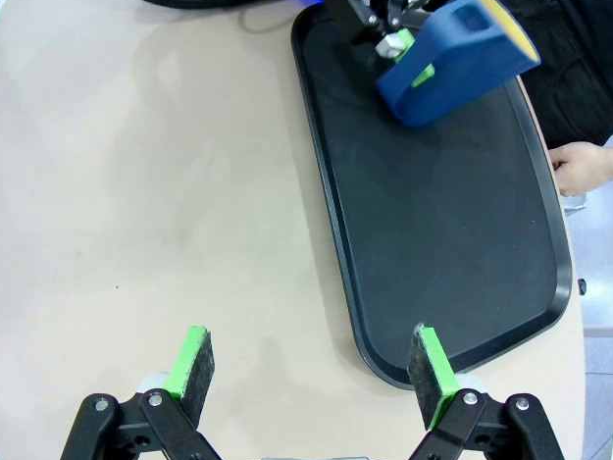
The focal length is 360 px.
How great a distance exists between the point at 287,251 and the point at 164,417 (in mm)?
172

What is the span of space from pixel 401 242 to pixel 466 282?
0.07 m

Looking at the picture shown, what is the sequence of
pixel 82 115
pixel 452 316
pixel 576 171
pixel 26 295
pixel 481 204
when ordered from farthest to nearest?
pixel 576 171 → pixel 481 204 → pixel 452 316 → pixel 82 115 → pixel 26 295

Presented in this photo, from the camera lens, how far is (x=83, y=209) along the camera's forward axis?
214 millimetres

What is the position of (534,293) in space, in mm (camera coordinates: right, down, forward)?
(226, 62, 296)

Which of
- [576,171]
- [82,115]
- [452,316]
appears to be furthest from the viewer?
[576,171]

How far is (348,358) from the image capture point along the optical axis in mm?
242

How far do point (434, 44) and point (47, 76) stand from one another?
11.83 inches

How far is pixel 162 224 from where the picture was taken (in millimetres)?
227

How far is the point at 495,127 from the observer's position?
1.053 feet

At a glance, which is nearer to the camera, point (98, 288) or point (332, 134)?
point (98, 288)

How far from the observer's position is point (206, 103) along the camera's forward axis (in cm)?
25.2

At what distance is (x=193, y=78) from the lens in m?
0.25

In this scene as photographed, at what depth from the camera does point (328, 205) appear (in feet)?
0.81

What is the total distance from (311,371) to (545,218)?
29.0 centimetres

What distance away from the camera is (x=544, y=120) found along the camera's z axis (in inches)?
16.17

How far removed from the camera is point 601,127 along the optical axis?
364 mm

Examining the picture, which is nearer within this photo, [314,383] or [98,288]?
[98,288]

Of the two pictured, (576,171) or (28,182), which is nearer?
(28,182)

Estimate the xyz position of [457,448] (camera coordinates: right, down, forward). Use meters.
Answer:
(0.037, 0.054, 0.070)

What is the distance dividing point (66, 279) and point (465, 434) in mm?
244

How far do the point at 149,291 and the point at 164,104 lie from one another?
13.9cm

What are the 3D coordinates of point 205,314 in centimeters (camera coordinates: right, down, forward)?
(-6.7, 5.6, 22.4)
